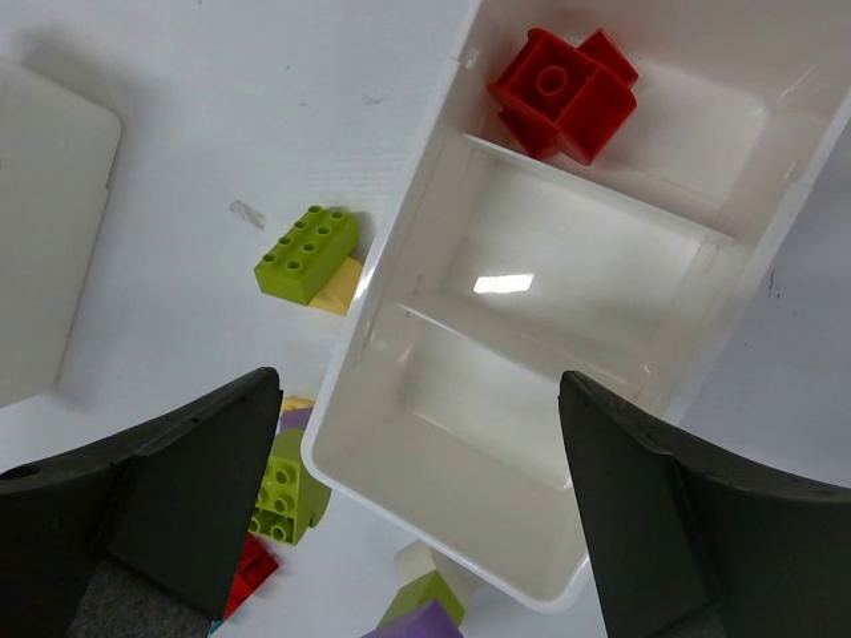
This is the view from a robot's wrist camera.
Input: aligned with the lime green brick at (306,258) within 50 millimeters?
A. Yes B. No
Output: B.
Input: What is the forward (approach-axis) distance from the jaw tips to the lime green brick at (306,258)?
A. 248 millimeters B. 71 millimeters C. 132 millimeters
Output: C.
